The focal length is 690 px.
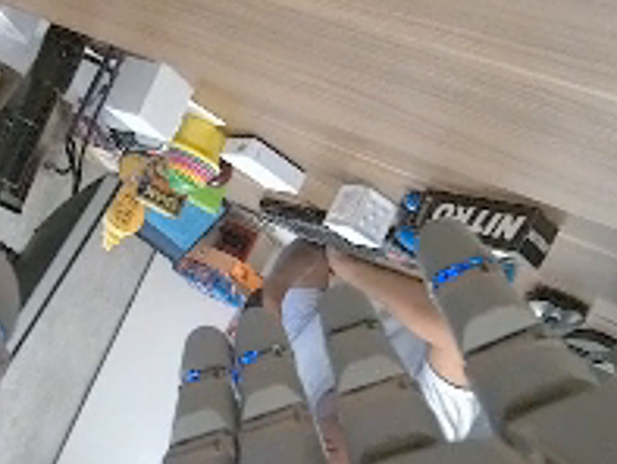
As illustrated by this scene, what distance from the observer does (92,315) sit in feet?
7.484

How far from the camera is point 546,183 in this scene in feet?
1.795

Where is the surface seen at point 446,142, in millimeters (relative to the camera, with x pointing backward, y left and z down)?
(-547, -86, -55)

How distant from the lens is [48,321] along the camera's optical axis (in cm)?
199.4

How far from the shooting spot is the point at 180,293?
2.558 meters

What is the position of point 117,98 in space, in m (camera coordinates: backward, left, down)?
(-0.842, 0.235, -0.152)

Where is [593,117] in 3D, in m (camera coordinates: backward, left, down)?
(-0.439, -0.139, -0.052)

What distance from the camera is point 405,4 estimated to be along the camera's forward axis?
0.406 m

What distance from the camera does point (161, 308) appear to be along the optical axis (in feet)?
8.335

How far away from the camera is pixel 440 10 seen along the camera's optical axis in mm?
399

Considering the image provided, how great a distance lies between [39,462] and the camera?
2274 mm

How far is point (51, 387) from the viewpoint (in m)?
2.160
